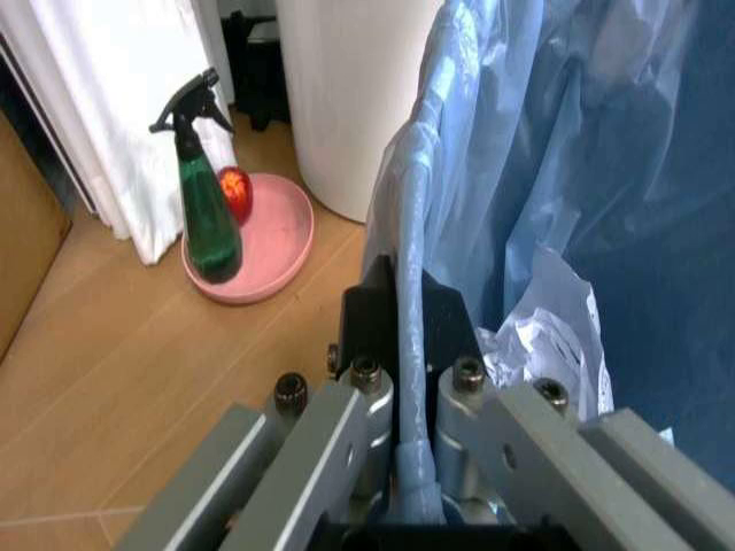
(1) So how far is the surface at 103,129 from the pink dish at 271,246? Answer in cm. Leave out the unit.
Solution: 24.8
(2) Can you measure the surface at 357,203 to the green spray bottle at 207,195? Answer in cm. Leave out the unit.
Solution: 23.2
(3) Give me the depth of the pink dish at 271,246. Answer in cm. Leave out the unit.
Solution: 60.4
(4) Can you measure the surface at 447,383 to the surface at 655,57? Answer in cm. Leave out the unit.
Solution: 16.5
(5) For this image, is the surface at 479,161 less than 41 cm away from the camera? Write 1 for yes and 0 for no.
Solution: 1
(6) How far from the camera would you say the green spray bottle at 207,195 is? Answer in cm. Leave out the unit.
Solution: 50.4
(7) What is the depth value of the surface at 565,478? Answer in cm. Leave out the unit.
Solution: 6.2
